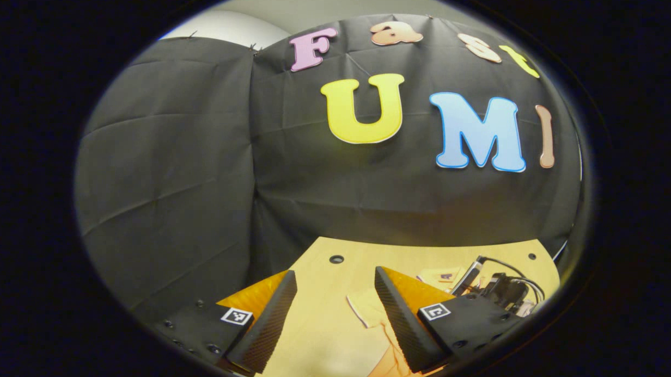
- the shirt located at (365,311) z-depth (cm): 36.1
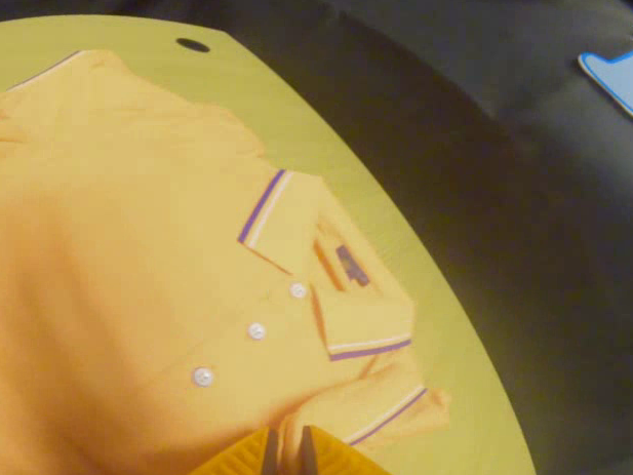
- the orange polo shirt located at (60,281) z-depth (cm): 9.8
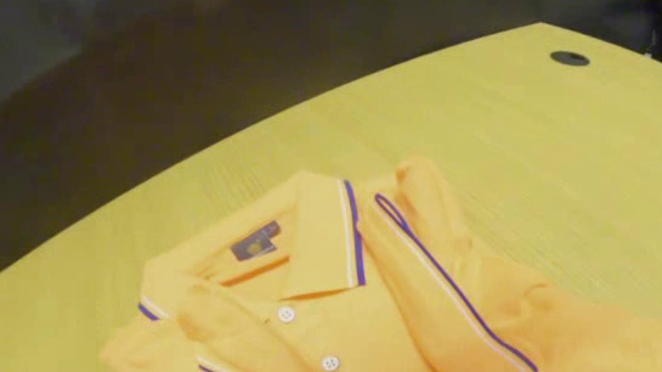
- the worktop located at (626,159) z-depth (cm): 27.3
